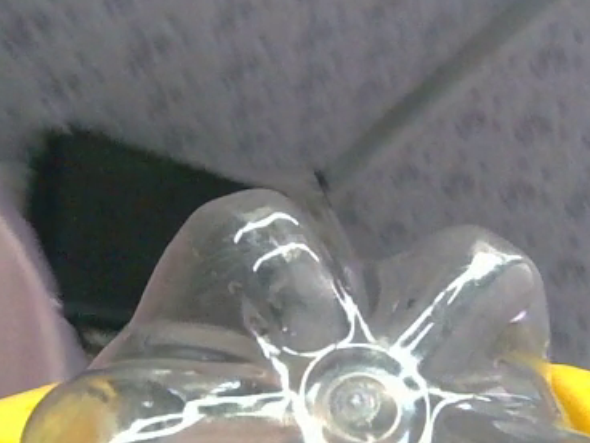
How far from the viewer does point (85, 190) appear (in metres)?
0.583

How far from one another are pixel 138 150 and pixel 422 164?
1.405ft

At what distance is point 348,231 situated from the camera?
0.999 m

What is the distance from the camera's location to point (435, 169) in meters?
0.891

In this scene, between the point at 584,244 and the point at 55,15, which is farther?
the point at 584,244

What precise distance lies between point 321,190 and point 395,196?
12.0 cm

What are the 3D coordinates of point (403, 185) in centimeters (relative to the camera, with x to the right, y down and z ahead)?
(16.1, -5.4, 92.9)

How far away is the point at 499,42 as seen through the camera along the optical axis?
0.803 m

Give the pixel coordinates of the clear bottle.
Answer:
(348,413)

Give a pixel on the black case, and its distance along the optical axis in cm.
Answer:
[117,209], 59.6 cm

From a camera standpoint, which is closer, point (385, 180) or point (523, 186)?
point (523, 186)

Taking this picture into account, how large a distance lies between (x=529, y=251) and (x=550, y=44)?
26.4 centimetres

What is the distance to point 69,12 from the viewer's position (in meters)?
0.502

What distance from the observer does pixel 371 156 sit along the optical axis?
3.143ft

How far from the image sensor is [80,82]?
0.582m

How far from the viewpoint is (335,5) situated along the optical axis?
63.9 cm

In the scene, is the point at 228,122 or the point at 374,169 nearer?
the point at 228,122

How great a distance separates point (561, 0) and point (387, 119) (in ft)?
0.931

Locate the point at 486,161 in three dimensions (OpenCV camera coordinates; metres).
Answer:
(0.259, -0.081, 0.837)
